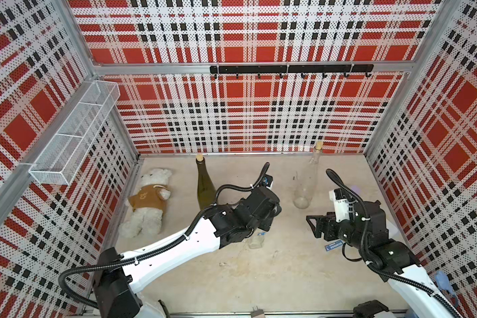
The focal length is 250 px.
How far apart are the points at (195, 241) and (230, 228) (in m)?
0.074
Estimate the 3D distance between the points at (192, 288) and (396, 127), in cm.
104.6
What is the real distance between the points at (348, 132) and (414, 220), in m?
0.474
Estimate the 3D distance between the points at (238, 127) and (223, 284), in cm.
69.7
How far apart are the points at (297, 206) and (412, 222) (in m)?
0.446
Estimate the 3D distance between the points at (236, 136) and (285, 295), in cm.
74.5
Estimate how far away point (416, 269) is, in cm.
50.4
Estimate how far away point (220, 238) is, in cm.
49.4
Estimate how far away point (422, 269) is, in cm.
50.4
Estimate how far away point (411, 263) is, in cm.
51.1
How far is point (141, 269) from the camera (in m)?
0.426
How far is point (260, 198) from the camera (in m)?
0.535
